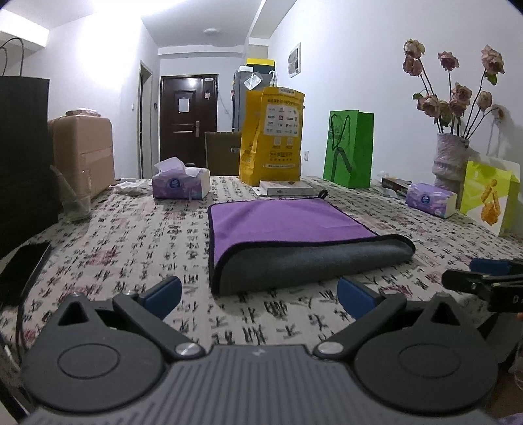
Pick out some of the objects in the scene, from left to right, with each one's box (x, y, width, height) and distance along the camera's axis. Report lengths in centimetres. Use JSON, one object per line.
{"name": "clear plastic cup", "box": [58, 171, 33, 51], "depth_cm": 40.5}
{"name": "purple tissue pack", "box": [152, 157, 59, 43], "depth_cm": 55.7}
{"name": "brown chair", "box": [205, 132, 36, 44], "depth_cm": 137.0}
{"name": "purple cloth mat", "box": [209, 198, 167, 68], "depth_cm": 45.8}
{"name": "yellow paper bag", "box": [240, 87, 65, 99], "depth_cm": 69.1}
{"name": "white flat box", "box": [255, 181, 63, 15], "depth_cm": 62.8}
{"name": "green paper bag", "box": [323, 110, 51, 78], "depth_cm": 76.9}
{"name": "cardboard box", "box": [381, 178, 31, 18], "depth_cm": 73.4}
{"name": "purple tissue pack", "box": [406, 183, 51, 35], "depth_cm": 50.0}
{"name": "flower vase", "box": [432, 134, 41, 66], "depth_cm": 56.8}

